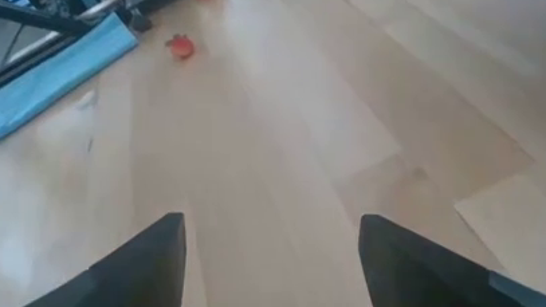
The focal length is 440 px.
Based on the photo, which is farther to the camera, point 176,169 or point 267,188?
point 176,169

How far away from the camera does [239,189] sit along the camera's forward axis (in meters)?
0.292

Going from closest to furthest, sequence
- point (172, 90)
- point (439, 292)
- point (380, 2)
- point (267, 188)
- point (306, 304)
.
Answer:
point (439, 292)
point (306, 304)
point (267, 188)
point (380, 2)
point (172, 90)

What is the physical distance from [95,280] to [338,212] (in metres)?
0.191

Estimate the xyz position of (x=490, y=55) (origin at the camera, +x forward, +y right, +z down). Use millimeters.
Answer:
(290, 138, -63)

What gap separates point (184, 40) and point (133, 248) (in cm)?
43.1

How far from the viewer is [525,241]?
19.7 cm

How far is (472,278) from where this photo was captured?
73 millimetres

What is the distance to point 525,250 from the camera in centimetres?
19.5

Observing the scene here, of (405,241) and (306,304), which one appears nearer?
(405,241)

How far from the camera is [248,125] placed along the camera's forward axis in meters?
0.340

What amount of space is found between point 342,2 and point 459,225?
0.272 m

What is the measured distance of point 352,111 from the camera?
302 mm

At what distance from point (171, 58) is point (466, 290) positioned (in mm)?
465

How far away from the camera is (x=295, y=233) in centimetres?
24.7

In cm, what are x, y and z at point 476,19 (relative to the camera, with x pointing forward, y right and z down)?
(32.1, 14.4, -9.5)

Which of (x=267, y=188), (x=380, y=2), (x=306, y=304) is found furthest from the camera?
(x=380, y=2)

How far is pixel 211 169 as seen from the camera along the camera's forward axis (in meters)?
0.319

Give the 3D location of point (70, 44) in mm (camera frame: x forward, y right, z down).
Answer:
(622, -302, -162)

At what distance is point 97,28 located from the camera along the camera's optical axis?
615mm

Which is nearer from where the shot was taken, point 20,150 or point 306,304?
point 306,304

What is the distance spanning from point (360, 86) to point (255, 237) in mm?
137

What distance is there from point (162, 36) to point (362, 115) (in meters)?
0.345
